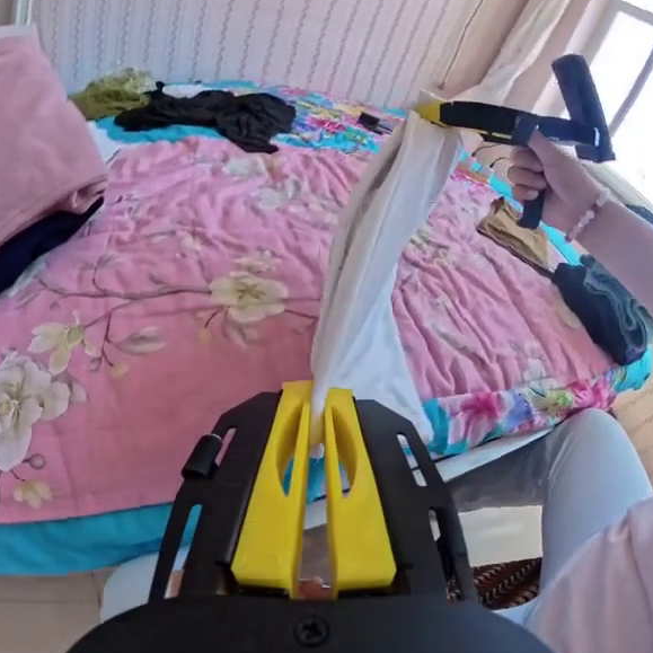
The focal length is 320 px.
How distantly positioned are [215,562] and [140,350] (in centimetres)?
36.9

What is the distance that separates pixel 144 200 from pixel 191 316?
35.5 centimetres

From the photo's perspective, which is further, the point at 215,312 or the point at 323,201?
the point at 323,201

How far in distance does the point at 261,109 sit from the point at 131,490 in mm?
1317

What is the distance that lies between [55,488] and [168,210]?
51.3 centimetres

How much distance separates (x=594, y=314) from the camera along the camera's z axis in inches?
28.69

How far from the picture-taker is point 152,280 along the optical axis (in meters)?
0.426

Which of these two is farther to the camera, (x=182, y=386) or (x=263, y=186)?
(x=263, y=186)

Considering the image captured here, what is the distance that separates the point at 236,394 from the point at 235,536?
31.5cm

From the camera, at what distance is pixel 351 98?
2.051 meters

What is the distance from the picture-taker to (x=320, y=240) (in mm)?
621

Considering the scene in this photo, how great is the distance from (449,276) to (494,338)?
172 mm

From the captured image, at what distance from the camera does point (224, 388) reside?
1.184 ft

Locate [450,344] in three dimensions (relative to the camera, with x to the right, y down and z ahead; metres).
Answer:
(0.212, 0.026, 0.520)

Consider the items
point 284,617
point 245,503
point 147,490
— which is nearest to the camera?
point 284,617

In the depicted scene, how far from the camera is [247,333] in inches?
16.65

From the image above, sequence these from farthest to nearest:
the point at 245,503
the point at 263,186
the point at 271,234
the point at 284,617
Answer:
the point at 263,186
the point at 271,234
the point at 245,503
the point at 284,617

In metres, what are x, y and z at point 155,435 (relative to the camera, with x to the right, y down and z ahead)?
(-0.188, 0.113, 0.302)

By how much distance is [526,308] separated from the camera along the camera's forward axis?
688 millimetres

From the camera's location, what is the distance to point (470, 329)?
1.852 ft

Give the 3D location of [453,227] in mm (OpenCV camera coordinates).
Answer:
(366, -297, 873)

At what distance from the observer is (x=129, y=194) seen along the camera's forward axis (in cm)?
57.5

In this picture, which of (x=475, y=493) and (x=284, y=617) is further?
(x=475, y=493)
